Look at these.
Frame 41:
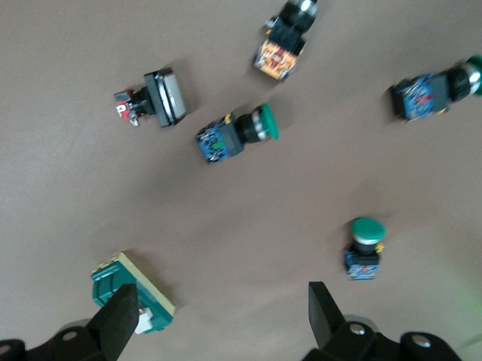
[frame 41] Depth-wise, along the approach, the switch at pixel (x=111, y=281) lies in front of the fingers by 7.3 inches.
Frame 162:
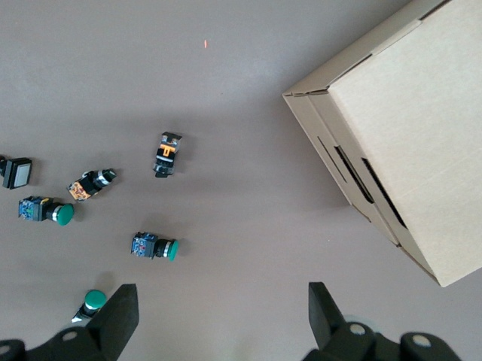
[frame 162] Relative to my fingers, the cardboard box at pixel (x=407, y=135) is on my right.
